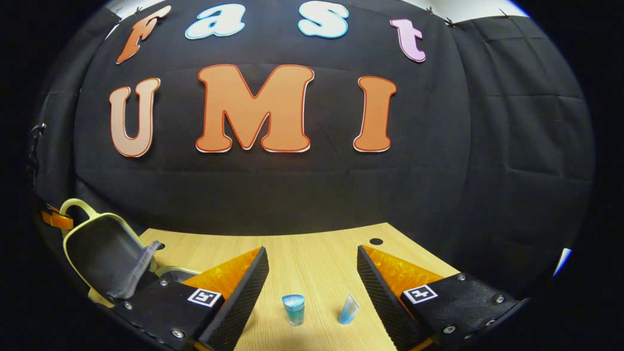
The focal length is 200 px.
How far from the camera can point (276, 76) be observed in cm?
51.4

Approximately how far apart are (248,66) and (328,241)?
0.766 meters

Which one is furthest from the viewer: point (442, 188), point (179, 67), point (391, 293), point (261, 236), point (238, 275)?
point (442, 188)

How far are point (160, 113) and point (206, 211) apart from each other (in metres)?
0.435

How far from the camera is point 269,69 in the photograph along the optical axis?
505 millimetres

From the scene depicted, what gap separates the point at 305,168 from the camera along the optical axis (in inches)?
25.72

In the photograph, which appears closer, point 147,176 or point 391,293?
point 391,293

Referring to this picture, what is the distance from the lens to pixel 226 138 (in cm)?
54.9

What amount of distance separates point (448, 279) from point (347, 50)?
73.3 cm

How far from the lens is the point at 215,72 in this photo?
46.2 centimetres

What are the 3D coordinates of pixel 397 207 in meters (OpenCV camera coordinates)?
(0.400, 0.174, 0.835)

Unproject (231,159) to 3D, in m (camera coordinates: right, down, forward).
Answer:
(-0.259, -0.058, 0.582)

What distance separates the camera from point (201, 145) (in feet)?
1.766

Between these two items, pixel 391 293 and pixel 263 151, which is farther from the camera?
pixel 263 151

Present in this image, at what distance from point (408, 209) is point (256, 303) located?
0.792m

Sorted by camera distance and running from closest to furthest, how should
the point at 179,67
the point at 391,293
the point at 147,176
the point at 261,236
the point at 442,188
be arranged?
1. the point at 391,293
2. the point at 179,67
3. the point at 147,176
4. the point at 261,236
5. the point at 442,188

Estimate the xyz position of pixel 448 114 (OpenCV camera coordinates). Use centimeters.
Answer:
(68.0, -32.7, 73.2)

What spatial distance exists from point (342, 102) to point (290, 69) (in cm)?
21.2

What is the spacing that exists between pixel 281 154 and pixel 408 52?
0.731m

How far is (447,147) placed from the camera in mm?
783

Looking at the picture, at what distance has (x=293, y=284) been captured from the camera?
0.477 metres

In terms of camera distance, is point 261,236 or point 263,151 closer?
point 263,151

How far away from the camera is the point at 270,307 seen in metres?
0.376
